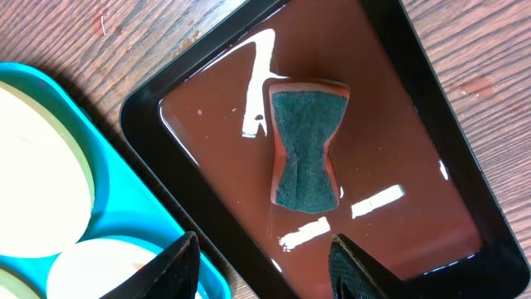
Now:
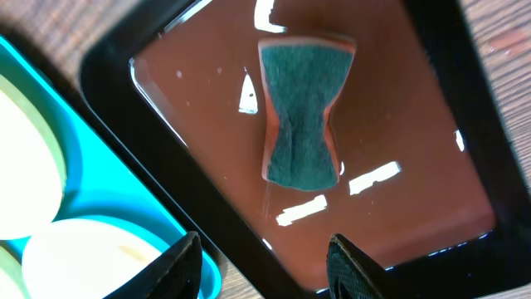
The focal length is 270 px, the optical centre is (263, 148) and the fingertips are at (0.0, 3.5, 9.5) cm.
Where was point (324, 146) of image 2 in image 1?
[325, 174]
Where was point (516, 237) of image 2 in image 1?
[499, 256]
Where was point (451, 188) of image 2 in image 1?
[440, 211]
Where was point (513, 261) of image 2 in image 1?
[498, 278]
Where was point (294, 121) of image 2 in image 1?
[299, 152]
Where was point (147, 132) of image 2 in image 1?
[169, 160]
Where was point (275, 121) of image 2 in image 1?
[283, 152]
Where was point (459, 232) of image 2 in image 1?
[450, 251]
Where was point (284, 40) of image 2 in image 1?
[289, 86]
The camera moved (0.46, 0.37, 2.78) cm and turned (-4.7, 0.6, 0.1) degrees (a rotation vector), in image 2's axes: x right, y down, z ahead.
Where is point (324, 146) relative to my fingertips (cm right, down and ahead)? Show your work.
Same point in image 1: (325, 174)
Lens distortion: small
Without the rotation = (325, 174) rotated by (4.7, -0.6, -0.1) degrees = (322, 152)
Shift in y = 152 - 146 = 6 px, too small to triangulate
Estimated depth ≈ 16.1 cm
Right of the camera = (x - centre x) * depth / focal length = (324 - 263) * 16.1 / 270 = 3.6 cm
Down from the camera = (y - centre y) * depth / focal length = (146 - 148) * 16.1 / 270 = -0.1 cm
From the fingertips = (right, down, depth) - fingertips = (3.6, -0.1, 16.1) - (0.0, 3.5, 9.5) = (3.6, -3.6, 6.6) cm
Between the fingers? no
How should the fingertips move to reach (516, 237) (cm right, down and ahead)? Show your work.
Same point in image 1: (499, 256)
Lens distortion: small
Without the rotation = (499, 256) rotated by (4.7, -0.6, -0.1) degrees = (488, 230)
Shift in x = 488 - 516 = -28 px
Pixels from centre = 488 - 263 = 225 px
Depth = (focal length * move right - pixels from centre * move ahead) / shift = (270 * 0.46 - 225 * 2.78) / (-28) = (124.2 - 625.5) / (-28) = -501.3 / (-28) = 17.9 cm
Right of the camera ≈ 17.0 cm
Down from the camera ≈ 6.0 cm
From the fingertips = (right, down, depth) - fingertips = (17.0, 6.0, 17.9) - (0.0, 3.5, 9.5) = (17.0, 2.5, 8.4) cm
Between the fingers? no
